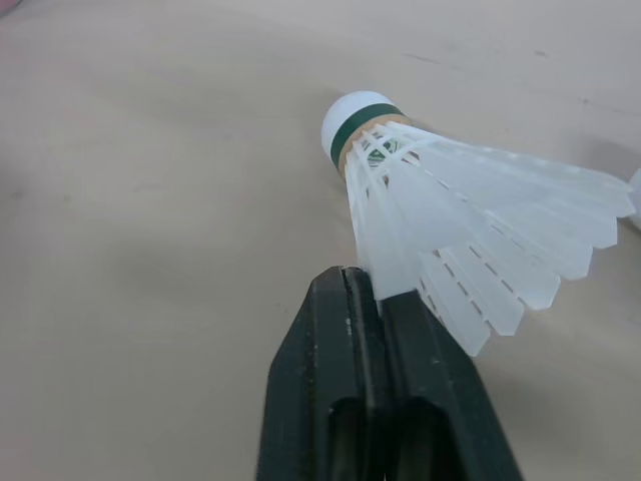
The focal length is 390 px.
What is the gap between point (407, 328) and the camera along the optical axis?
0.06 m

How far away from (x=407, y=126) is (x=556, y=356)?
0.08 m

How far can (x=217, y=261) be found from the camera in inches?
4.70

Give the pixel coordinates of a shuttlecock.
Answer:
(451, 219)

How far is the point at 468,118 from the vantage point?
0.15 metres

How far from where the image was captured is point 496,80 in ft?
0.53

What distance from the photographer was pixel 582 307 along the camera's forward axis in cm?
10.9

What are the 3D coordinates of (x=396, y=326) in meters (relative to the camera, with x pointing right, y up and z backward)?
(0.012, -0.014, -0.064)

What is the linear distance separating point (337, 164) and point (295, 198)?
1.8cm

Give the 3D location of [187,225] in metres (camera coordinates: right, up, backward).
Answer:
(-0.043, 0.005, -0.127)

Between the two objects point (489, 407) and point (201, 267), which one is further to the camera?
point (201, 267)

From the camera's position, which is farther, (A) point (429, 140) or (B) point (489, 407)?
(A) point (429, 140)

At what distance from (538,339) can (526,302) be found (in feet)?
0.04

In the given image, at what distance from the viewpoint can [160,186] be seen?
0.448 feet

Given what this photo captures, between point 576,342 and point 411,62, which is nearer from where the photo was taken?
point 576,342

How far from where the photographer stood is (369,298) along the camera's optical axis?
0.234ft

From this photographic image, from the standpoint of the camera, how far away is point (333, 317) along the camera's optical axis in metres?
0.07
